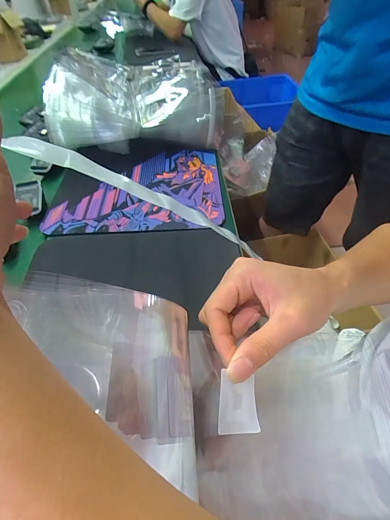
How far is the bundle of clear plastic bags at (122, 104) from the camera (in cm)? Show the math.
Edges: (42, 98), (223, 98)
Real size ~ 40.4 cm
Apparent size = 223 - 42 = 181 px
Focal length ~ 290 px
Depth = focal length * real size / apparent size = 290 * 40.4 / 181 = 64.7 cm
